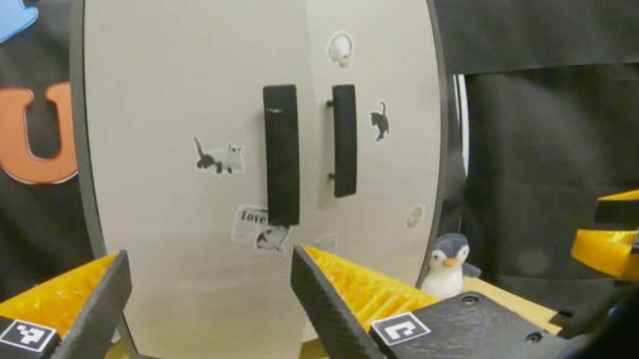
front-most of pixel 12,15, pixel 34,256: pixel 12,15
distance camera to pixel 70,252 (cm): 44.1
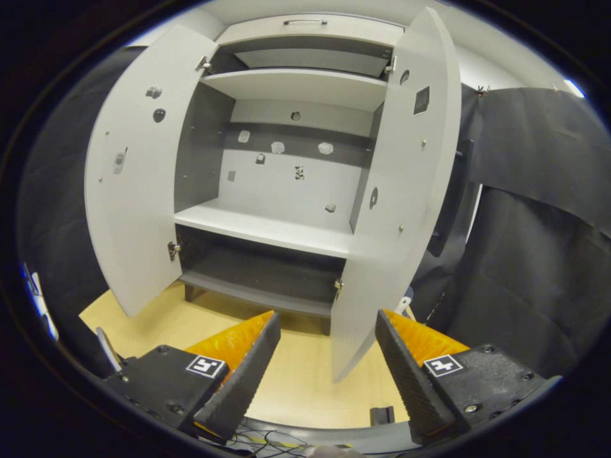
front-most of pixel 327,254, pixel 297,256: pixel 327,254
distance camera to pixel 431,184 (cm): 14.5
